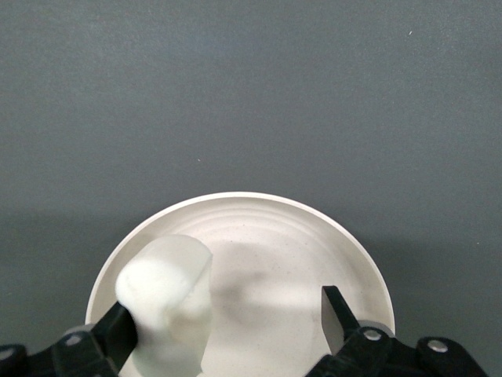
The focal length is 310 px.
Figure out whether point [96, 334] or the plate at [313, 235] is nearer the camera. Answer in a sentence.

Of the plate at [313, 235] and point [96, 334], nearest the camera position is point [96, 334].

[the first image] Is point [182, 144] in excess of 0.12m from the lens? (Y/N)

Y

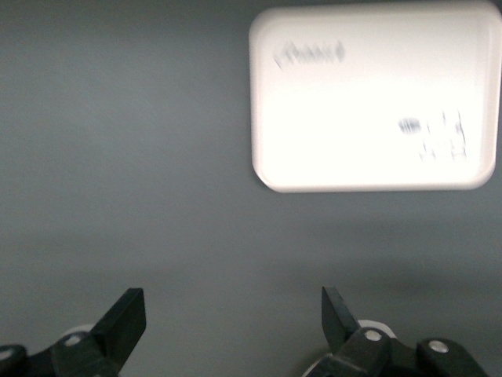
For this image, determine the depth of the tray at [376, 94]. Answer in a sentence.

Judging by eye, the tray at [376, 94] is 0.388m from the camera.

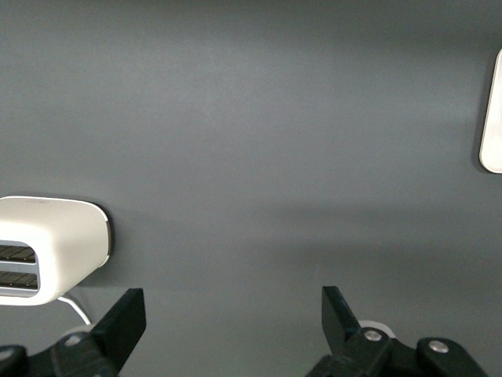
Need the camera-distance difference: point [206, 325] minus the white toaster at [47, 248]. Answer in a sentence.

The extra depth of point [206, 325] over the white toaster at [47, 248] is 0.193m.

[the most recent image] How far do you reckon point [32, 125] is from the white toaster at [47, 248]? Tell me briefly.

From point [32, 125] to the white toaster at [47, 248] it is 0.268m.

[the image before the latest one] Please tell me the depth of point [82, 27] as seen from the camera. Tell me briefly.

From the lens, point [82, 27] is about 0.398m away.

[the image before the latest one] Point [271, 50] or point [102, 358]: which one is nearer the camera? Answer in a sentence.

Looking at point [271, 50] and point [102, 358], the camera sits closer to point [102, 358].

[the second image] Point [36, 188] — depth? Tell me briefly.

The estimated depth of point [36, 188] from the camera is 0.425m.

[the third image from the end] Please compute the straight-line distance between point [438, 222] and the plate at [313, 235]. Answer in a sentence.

Taking depth into account, point [438, 222] and the plate at [313, 235] are 0.089m apart.

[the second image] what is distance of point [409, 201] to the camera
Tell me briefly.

The camera is separated from point [409, 201] by 0.403m.

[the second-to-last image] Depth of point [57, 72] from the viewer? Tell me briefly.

The camera's distance to point [57, 72] comes out to 0.406m.

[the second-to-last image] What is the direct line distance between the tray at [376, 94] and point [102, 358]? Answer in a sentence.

The real-world distance between the tray at [376, 94] and point [102, 358] is approximately 0.401m.

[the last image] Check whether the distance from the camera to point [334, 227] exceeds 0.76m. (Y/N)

N

